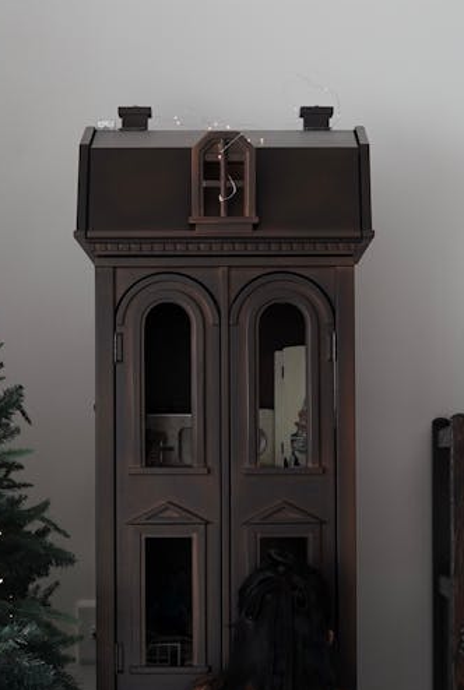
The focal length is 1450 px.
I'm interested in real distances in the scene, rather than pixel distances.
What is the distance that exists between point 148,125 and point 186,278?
0.71 meters

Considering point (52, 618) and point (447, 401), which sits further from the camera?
point (447, 401)

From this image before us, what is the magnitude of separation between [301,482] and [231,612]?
0.37 meters

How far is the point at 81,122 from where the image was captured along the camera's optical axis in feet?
14.0

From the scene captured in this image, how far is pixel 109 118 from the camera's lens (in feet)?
14.0

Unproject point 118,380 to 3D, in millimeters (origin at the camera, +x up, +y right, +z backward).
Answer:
(-91, -290, -3680)

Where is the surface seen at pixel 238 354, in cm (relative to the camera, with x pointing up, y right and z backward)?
(-2, 2, -366)

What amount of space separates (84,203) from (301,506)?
0.93 m

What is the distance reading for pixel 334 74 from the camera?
14.0 feet

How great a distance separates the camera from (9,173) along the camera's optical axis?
168 inches

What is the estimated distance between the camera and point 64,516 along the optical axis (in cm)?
420

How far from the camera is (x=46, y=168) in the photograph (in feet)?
14.0

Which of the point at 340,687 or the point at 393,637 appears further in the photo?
the point at 393,637

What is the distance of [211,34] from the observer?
4.27 meters

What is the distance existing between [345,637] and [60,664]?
711 millimetres

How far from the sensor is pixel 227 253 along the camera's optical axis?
12.0 ft

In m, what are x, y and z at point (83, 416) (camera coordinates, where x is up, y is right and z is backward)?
(-0.21, -0.44, -4.23)

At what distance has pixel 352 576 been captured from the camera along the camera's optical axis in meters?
3.62

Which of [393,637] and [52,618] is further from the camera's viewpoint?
[393,637]

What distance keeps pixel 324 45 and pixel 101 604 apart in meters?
1.77

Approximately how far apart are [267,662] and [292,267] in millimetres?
983
